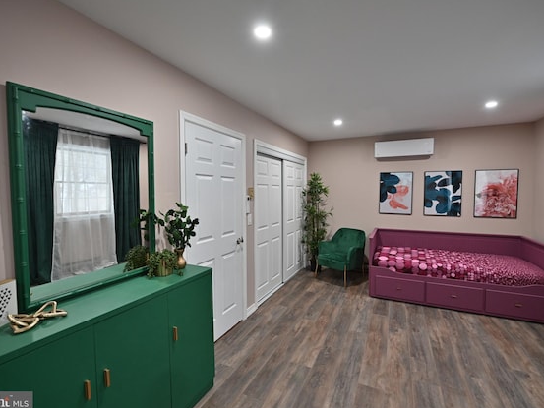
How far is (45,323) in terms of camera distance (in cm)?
115

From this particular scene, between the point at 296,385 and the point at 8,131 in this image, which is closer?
the point at 8,131

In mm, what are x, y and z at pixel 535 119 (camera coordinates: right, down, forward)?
(3690, -1181, 3494)

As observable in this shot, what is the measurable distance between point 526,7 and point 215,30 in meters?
1.77

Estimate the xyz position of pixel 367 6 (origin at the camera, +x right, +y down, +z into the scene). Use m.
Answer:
(0.52, -1.08, 1.39)

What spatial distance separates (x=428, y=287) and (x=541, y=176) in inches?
87.2

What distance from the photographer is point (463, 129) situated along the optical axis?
399 cm

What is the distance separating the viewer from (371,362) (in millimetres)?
2251

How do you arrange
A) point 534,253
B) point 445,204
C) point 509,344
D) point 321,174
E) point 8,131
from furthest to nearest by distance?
point 321,174
point 445,204
point 534,253
point 509,344
point 8,131

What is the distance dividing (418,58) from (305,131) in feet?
7.87

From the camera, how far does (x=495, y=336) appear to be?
2592 millimetres

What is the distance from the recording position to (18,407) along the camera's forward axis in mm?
979

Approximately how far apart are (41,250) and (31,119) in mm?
647

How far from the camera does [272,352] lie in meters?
2.42

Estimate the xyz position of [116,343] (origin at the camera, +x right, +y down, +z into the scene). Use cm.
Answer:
(-76, 69, 129)

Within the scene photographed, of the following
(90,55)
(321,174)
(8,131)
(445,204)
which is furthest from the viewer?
(321,174)

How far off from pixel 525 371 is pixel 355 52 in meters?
2.92

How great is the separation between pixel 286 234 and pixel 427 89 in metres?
2.73

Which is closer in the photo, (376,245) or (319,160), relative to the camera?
(376,245)

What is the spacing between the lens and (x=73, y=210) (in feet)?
4.79

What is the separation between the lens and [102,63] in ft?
5.24

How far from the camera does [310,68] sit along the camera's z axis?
2.11 metres

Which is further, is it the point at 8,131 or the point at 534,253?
the point at 534,253
